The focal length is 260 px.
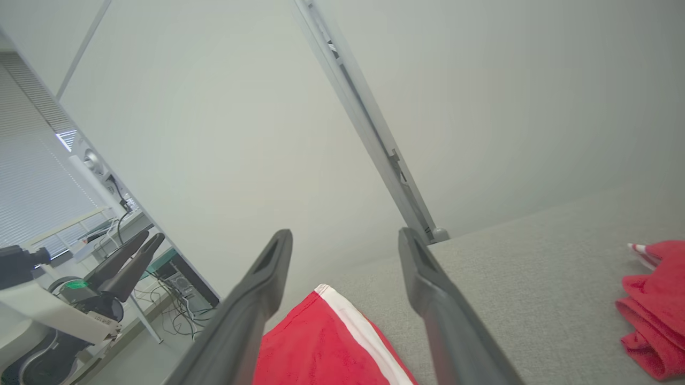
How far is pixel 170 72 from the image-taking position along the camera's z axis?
740mm

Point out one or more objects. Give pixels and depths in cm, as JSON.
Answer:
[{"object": "garment", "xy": [321, 347], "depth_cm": 34.3}]

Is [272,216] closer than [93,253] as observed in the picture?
Yes

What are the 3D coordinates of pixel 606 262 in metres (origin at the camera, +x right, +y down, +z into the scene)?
(0.280, 0.075, 0.264)

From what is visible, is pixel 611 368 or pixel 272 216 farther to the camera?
pixel 272 216

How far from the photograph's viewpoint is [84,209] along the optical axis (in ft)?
6.19

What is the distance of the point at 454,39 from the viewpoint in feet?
1.78

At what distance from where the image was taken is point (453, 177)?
673 mm

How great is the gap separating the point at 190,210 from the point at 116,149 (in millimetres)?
345

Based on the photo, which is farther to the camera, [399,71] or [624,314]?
[399,71]

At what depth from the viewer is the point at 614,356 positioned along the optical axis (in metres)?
0.19

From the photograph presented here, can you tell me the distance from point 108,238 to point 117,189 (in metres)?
0.23

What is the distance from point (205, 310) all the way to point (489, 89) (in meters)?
1.98

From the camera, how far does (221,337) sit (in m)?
0.06

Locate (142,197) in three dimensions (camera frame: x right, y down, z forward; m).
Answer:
(-0.787, 0.023, 1.029)

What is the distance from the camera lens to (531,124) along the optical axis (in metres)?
0.57

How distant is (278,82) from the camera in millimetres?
682

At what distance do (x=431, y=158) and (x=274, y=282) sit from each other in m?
0.65
